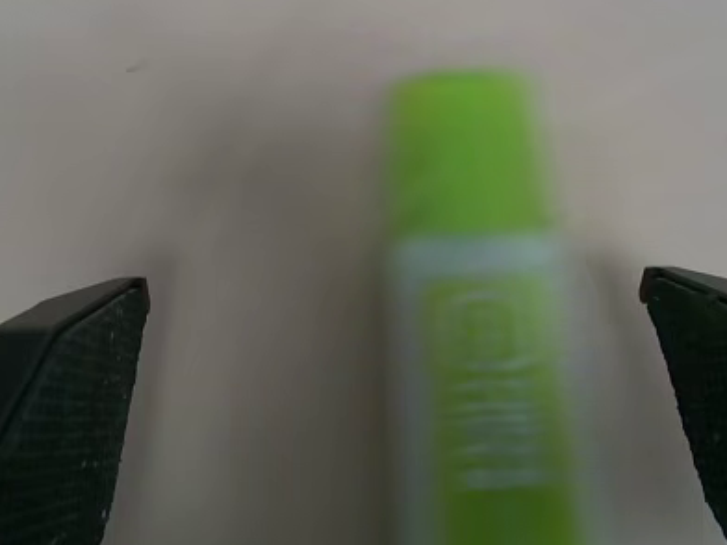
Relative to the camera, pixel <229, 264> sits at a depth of 11.5 centimetres.
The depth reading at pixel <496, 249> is 10.4 centimetres.
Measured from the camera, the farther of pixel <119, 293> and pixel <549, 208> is pixel <549, 208>.
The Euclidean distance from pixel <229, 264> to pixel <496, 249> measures 4.2 centimetres.
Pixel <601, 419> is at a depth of 10.1 centimetres.
